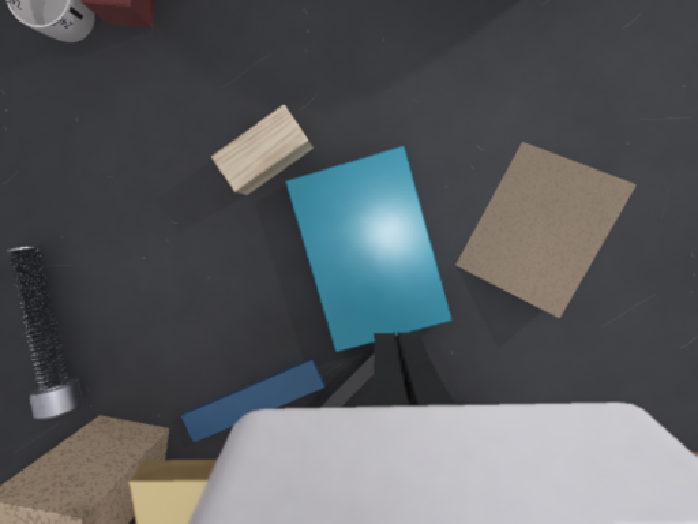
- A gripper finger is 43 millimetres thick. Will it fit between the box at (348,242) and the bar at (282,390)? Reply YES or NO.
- NO
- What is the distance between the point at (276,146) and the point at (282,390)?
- 173 millimetres
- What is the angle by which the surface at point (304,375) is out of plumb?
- 90 degrees
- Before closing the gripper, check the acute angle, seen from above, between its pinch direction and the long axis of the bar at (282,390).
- 22 degrees
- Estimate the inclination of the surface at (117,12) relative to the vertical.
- 0 degrees
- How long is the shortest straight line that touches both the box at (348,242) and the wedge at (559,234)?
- 15 millimetres
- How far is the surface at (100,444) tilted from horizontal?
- 90 degrees
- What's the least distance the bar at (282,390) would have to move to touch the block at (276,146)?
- 128 millimetres
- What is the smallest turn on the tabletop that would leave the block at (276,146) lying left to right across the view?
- 34 degrees
